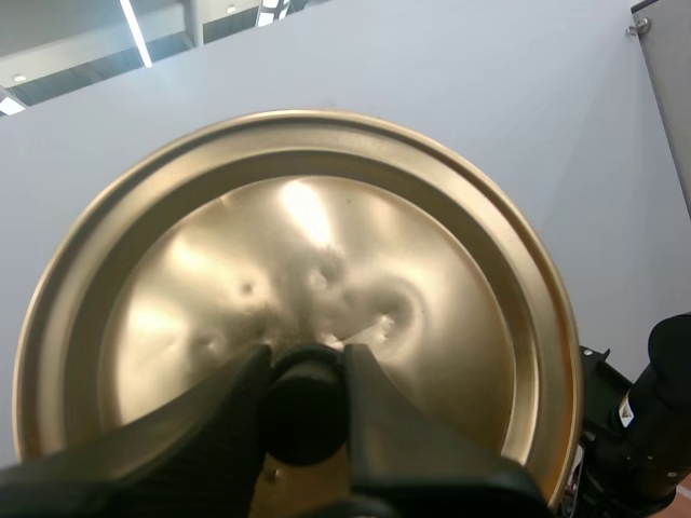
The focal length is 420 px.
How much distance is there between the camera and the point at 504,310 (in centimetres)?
13.8

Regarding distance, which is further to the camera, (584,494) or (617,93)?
(617,93)

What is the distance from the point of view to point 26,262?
1.262 feet

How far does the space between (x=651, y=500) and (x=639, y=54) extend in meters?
0.591

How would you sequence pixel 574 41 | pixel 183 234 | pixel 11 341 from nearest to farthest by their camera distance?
1. pixel 183 234
2. pixel 11 341
3. pixel 574 41

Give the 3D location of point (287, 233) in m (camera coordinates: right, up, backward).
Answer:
(-0.021, 0.008, -0.137)

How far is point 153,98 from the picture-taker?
0.406m

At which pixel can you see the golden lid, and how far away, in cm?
[302,236], 13.7 cm

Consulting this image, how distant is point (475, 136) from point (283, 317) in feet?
1.516

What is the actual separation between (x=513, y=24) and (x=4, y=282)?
24.94 inches

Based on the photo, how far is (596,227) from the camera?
0.604m

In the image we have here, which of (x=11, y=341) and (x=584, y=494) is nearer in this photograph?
(x=584, y=494)

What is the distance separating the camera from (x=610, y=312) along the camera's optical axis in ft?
2.055

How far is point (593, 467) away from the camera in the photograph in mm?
343

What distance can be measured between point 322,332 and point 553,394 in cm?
7.6

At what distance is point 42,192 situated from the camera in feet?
1.260

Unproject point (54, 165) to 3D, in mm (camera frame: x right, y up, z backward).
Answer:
(-277, 86, -385)

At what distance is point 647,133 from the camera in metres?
0.619
